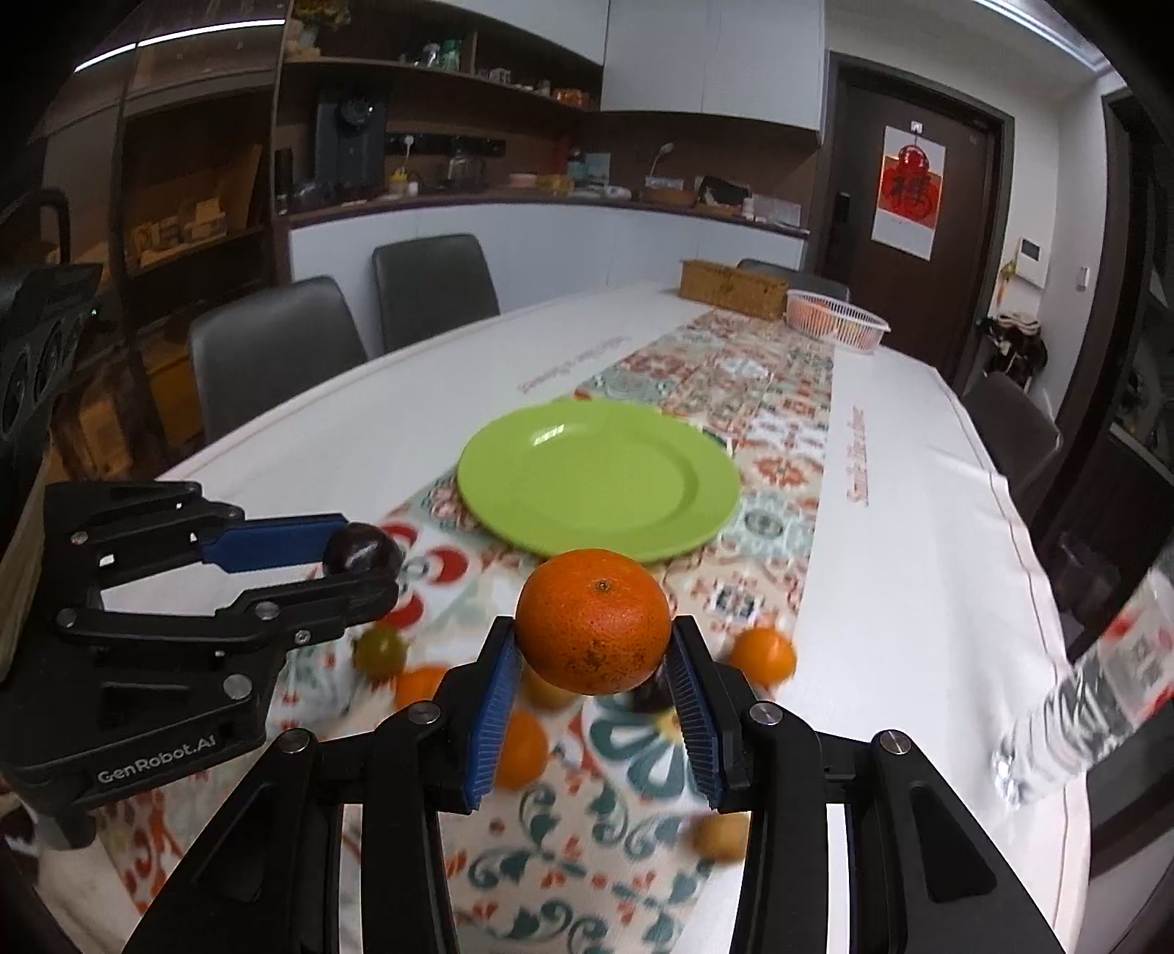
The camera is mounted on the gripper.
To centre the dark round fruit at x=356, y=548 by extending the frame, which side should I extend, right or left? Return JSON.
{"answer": "left"}
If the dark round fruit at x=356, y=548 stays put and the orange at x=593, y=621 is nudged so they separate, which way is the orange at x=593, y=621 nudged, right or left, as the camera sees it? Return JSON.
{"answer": "right"}
